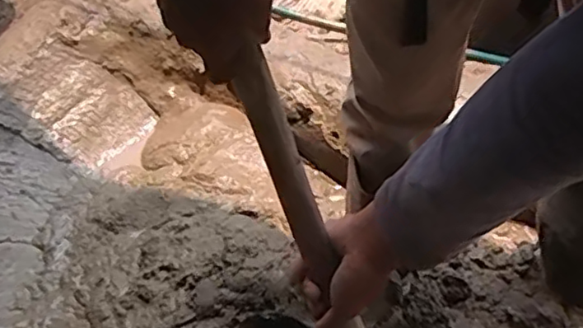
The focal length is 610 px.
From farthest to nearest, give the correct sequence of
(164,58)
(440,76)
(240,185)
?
(164,58)
(240,185)
(440,76)

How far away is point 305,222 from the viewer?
1.952 ft

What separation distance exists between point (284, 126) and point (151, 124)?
737 mm

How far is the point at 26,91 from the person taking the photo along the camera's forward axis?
3.936 ft

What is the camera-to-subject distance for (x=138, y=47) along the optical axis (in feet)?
4.09

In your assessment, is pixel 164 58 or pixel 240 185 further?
pixel 164 58

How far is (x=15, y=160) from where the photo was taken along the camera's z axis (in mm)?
1159

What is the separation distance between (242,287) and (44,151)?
0.56 metres

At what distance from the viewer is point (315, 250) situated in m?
0.60

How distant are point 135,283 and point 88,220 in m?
0.21

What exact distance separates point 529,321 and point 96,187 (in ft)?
2.61

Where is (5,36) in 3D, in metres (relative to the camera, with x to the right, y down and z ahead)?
(-0.597, -0.266, 1.275)

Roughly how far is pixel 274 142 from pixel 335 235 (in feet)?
0.34

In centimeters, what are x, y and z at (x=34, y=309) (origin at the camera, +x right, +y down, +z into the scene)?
(-42.6, 24.0, 101.7)

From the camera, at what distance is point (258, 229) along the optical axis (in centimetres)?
98.9

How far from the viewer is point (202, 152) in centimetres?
114.2

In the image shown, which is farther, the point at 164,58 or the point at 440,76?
the point at 164,58

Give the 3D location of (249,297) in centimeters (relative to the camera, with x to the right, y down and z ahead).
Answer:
(-5.9, 18.6, 85.9)

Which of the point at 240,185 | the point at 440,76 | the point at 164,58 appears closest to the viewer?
the point at 440,76

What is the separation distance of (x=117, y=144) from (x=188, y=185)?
228 mm

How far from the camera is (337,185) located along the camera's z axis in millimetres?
1125

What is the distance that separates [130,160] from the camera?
1209mm
